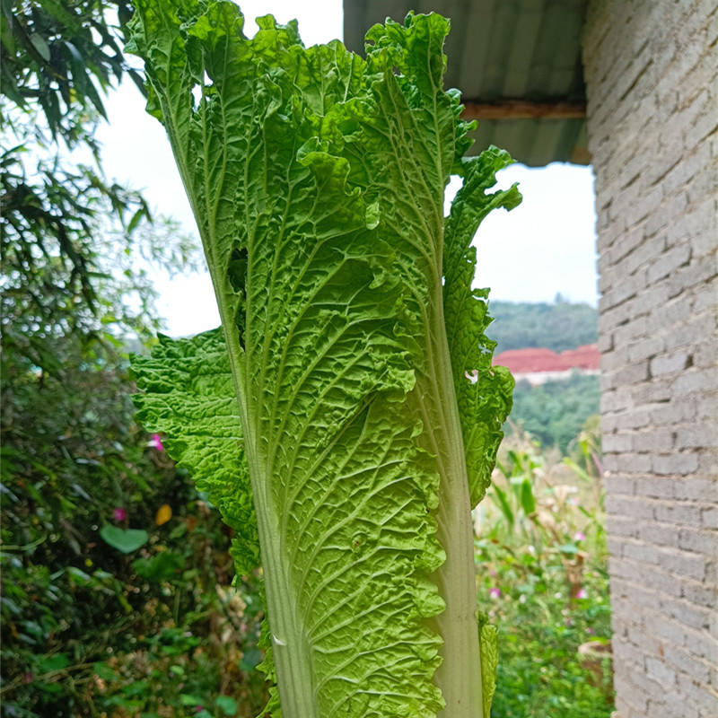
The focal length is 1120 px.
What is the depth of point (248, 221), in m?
2.75
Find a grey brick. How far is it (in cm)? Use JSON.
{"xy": [684, 564], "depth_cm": 436.3}
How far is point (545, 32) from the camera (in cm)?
529.1
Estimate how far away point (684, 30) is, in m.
4.24
